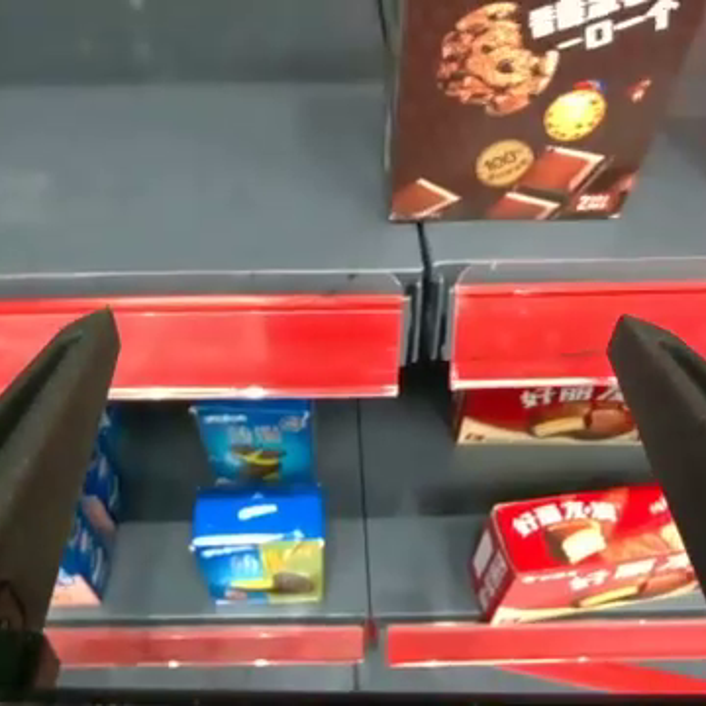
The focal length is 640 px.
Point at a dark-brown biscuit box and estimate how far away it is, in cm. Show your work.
Location: (536, 79)
Edge pixels: (393, 109), (663, 109)
Size in the image = 663 − 393 = 270 px
Physical size ≈ 8.6 cm
Depth = focal length × physical size / size in the image = 640 × 8.6 / 270 = 20.4 cm
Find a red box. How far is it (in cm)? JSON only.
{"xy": [581, 550], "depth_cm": 46.0}
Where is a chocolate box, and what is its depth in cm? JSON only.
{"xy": [554, 412], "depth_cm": 59.1}
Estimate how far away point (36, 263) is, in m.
0.23
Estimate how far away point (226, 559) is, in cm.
46.4
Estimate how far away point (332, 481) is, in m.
0.60
